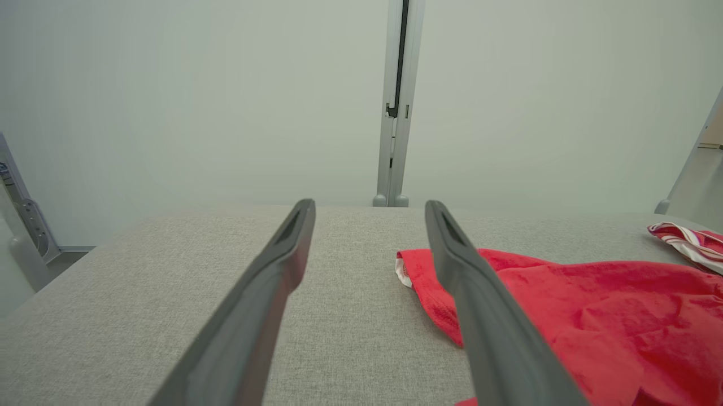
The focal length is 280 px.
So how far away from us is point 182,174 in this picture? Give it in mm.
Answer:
737
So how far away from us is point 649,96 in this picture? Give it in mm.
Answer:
728
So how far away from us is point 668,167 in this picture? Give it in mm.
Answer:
829
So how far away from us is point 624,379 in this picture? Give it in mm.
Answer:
183
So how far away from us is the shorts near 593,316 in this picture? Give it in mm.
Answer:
247
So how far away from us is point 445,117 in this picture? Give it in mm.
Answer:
724
